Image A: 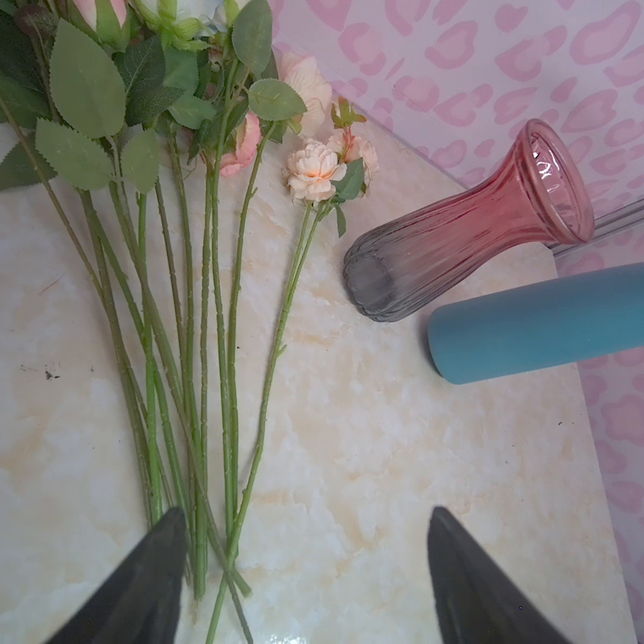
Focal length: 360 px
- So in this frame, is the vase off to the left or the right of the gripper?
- right
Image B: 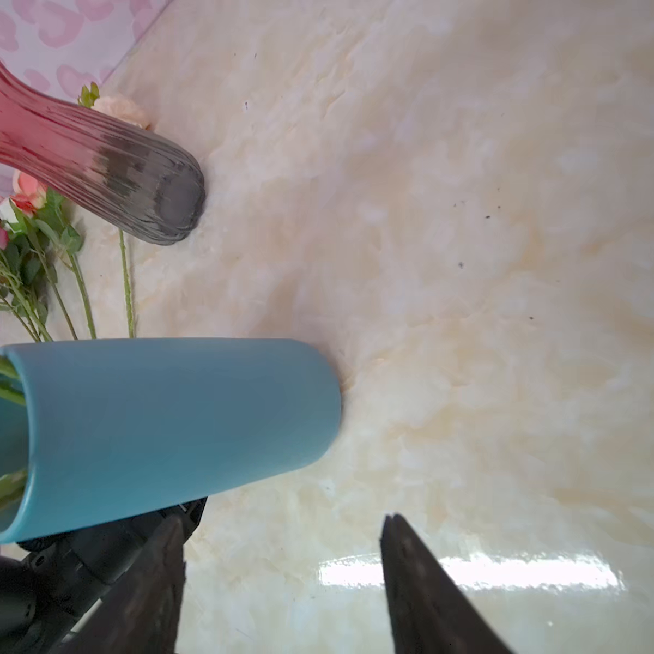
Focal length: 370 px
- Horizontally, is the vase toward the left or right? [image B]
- left
